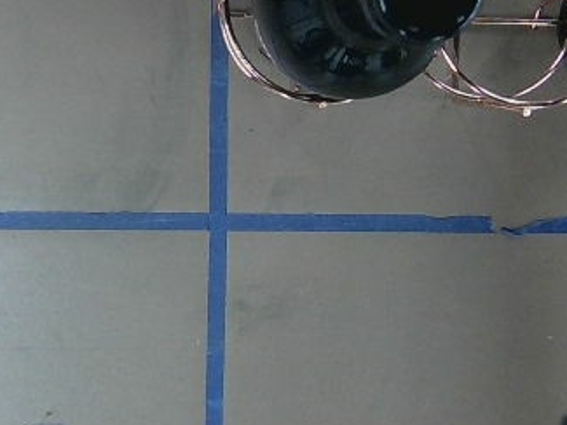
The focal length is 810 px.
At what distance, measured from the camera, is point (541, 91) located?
45.4cm

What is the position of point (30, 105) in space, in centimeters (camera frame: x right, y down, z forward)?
(-13.8, -5.8, 43.3)

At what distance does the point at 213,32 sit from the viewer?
1.429 ft

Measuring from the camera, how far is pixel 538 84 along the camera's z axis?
16.65 inches

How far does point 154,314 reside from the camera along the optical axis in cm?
45.8

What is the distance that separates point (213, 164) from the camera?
447mm

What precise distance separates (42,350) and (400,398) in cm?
20.4

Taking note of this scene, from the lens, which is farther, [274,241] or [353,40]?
[274,241]

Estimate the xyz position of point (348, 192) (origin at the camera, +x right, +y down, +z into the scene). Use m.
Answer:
(0.036, -0.011, 0.456)

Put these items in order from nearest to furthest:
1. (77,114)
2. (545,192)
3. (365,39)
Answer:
(365,39) → (77,114) → (545,192)

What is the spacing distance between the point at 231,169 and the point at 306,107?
5.4 cm

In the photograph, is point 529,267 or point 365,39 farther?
point 529,267

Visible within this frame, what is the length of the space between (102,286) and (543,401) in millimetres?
261

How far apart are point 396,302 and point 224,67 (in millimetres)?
165

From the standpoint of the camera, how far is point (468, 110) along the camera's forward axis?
17.90 inches

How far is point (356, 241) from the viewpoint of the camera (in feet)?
1.512

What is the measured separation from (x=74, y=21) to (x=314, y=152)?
0.491 ft

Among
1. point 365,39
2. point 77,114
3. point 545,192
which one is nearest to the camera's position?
point 365,39

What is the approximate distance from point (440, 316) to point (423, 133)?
10.5cm

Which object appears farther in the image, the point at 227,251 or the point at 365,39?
the point at 227,251

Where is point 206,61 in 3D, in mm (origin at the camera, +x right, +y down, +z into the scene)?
(-42, -83, 438)

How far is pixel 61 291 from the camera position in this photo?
451mm

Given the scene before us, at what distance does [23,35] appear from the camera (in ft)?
1.401
